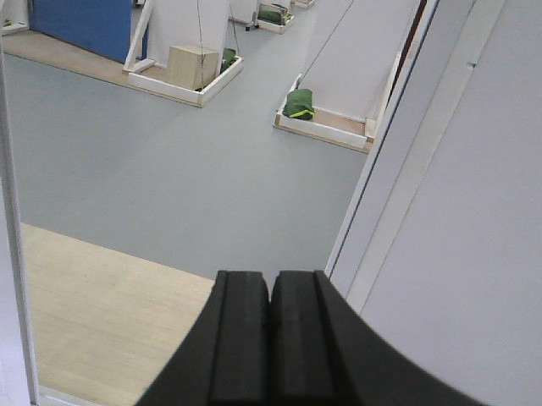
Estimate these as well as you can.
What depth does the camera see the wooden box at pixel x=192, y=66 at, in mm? 2808 millimeters
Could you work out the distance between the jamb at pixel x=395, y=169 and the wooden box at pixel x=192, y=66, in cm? 251.1 centimeters
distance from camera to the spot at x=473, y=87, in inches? 18.0 inches
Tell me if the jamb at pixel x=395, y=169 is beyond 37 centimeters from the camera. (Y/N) Y
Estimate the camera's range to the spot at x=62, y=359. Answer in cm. 110.2 centimeters
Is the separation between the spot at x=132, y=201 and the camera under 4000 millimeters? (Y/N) Y
